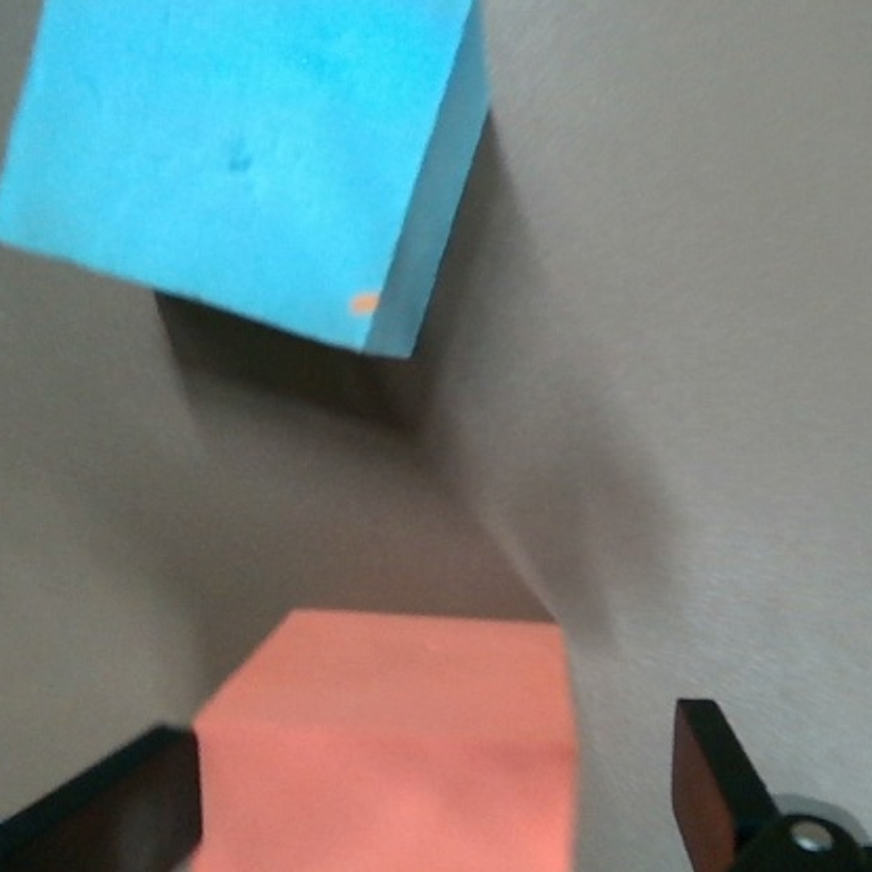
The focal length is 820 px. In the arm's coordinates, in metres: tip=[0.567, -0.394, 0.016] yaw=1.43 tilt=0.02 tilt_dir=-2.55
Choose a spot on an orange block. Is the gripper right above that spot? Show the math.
Orange block: at (381, 767)
Where the gripper would land: (436, 739)
Error right in the picture ≈ -0.006 m
Error up in the picture ≈ 0.012 m, ignoring height (the point only appears below the landing spot because of the viewpoint)
Picture right, in the arm's axes = (cos(yaw), sin(yaw)) = (cos(1.43), sin(1.43)) = (0.140, 0.990)
Picture up, in the arm's axes = (-sin(yaw), cos(yaw)) = (-0.990, 0.140)
Move = error right × picture right + error up × picture up = -0.006 × (0.140, 0.990) + 0.012 × (-0.990, 0.140) = (-0.013, -0.004) m
Target = tip + move = (0.567, -0.394) + (-0.013, -0.004) = (0.554, -0.398) m
Length of the move = √((-0.013)² + (-0.004)²) = 0.014 m
Lined up (within 0.02 m)? 0.014 < 0.02, so yes
